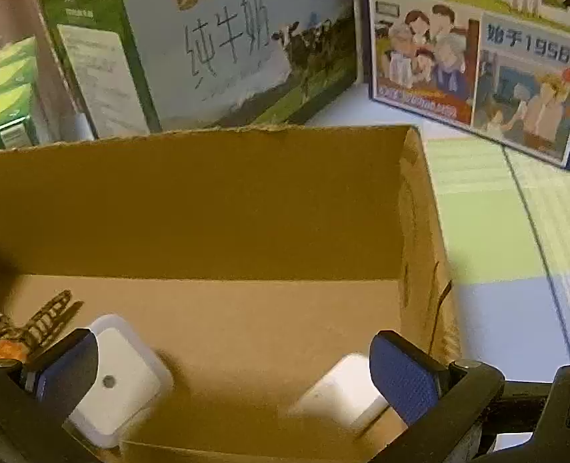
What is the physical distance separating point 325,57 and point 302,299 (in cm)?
25.9

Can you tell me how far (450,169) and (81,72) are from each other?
325mm

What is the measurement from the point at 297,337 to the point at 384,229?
3.49 inches

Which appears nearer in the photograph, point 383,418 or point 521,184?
point 383,418

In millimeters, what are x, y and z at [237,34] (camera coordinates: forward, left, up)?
(368, 35, 154)

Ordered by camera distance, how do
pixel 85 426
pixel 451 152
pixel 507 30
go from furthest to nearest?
pixel 451 152 → pixel 507 30 → pixel 85 426

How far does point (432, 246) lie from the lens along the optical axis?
7.73 inches

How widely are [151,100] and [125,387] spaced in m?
0.193

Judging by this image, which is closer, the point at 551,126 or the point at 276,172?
the point at 276,172

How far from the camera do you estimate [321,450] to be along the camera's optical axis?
10.37 inches

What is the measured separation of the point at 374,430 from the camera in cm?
26.9

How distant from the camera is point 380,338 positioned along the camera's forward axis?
0.436 feet

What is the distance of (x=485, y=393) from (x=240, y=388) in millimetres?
234

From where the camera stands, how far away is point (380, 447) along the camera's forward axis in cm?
26.1

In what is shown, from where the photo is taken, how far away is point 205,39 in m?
0.345

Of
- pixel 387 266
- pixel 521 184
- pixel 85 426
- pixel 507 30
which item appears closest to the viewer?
pixel 85 426

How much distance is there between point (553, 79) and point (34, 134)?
1.473ft

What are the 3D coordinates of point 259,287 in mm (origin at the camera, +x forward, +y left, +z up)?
(349, 18, -39)

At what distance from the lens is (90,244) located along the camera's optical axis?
340 millimetres

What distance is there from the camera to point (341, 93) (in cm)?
52.7

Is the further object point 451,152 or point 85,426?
point 451,152

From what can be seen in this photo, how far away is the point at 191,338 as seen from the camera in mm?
325

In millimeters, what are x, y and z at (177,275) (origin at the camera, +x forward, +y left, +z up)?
(357, 78, -32)
